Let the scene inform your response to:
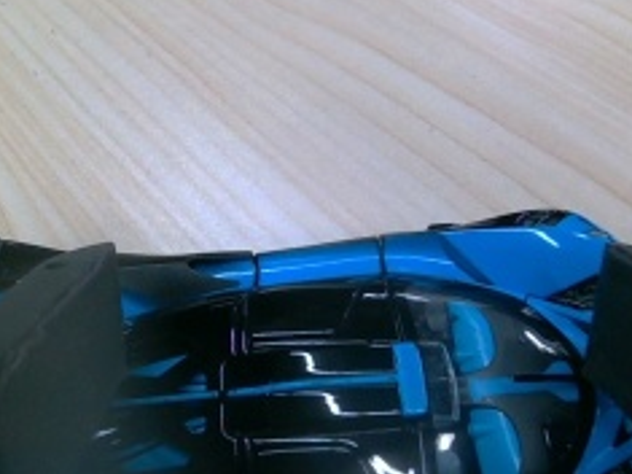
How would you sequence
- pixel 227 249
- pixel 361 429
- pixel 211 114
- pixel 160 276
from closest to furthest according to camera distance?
pixel 361 429 → pixel 160 276 → pixel 227 249 → pixel 211 114

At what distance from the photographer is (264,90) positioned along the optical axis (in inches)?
6.52

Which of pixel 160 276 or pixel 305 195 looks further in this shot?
pixel 305 195

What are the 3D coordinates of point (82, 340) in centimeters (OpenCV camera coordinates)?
(-3.0, 1.3, 7.5)

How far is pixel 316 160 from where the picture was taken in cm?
15.3

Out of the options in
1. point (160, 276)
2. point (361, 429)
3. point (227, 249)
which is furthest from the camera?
point (227, 249)

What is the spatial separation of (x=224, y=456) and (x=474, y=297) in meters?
0.051

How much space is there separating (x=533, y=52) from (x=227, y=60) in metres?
0.088

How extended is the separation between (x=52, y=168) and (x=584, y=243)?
132 mm

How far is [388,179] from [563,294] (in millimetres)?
56

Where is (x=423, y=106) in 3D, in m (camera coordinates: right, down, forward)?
(0.029, -0.035, 0.159)

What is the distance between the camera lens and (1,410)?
0.190ft

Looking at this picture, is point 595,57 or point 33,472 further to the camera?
point 595,57

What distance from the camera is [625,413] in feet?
0.303

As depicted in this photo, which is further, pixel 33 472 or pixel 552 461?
pixel 552 461

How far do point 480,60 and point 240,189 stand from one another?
0.252 feet

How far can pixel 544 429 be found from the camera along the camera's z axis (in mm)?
96

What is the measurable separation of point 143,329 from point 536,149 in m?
0.106

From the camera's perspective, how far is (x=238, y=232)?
145mm

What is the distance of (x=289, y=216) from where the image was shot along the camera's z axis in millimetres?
146

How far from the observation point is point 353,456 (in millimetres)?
88

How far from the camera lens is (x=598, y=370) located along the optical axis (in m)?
0.097

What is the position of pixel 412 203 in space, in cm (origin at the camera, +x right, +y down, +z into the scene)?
(2.4, -0.8, 14.5)
